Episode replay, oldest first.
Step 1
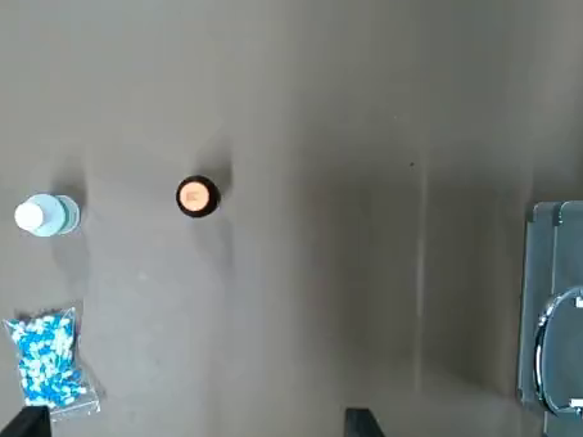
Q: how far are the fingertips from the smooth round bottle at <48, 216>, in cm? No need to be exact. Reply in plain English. 42 cm, roughly.
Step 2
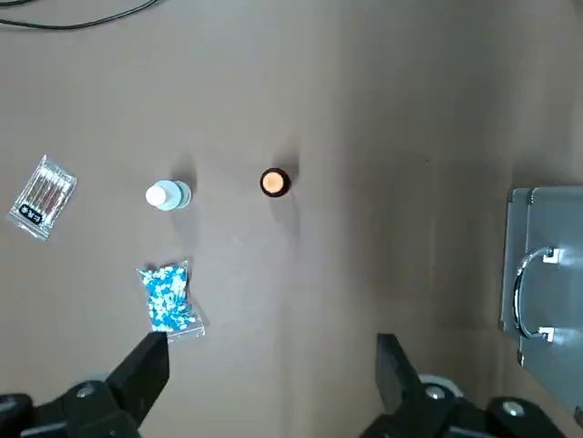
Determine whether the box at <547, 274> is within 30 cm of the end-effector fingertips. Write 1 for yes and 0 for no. 0
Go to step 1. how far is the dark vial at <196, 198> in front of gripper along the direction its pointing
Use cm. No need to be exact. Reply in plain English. Roughly 36 cm.
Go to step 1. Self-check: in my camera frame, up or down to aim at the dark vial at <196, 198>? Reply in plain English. Up, toward the dark vial at <196, 198>.
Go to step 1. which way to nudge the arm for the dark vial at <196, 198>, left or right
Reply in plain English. I'm going with left.
